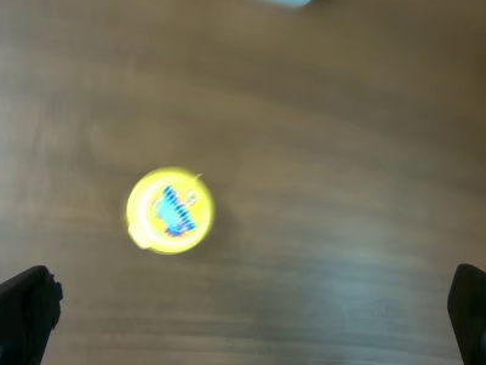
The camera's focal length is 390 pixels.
[request] Moving forward 2.4 inches along where it's aimed, does the hand stay short of the rounded yellow container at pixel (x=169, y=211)? True or false?
[reply] True.
[request] In order to align with the rounded yellow container, should the arm translate left or right?
[reply] Left.
